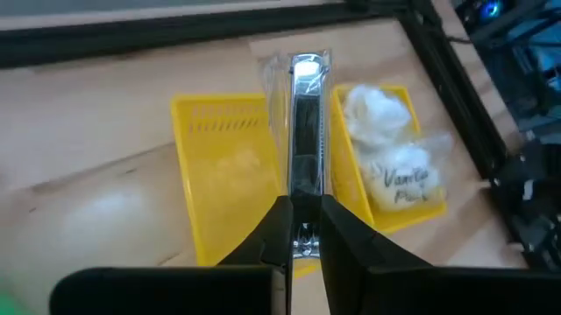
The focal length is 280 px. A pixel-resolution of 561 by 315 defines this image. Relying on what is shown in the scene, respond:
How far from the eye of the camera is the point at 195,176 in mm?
260

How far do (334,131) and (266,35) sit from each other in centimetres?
15.2

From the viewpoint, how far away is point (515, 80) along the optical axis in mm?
1990

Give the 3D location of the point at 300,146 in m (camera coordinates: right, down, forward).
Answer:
(0.007, -0.005, 0.110)

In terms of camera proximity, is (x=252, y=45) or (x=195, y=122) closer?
(x=195, y=122)

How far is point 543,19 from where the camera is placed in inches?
69.22

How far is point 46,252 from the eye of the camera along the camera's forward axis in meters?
0.20

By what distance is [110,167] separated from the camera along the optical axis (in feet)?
0.77

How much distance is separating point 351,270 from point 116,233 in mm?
219

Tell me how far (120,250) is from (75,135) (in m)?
0.10

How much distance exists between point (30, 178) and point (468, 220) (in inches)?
20.35

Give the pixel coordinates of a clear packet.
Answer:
[301,131]

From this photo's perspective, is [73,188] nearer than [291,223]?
No

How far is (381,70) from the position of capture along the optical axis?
426 mm

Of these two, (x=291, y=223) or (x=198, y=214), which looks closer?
(x=291, y=223)

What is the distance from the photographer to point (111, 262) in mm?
217

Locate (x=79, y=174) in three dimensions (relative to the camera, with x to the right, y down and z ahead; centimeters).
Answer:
(-16.2, 1.1, 22.4)

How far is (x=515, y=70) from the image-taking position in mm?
2005
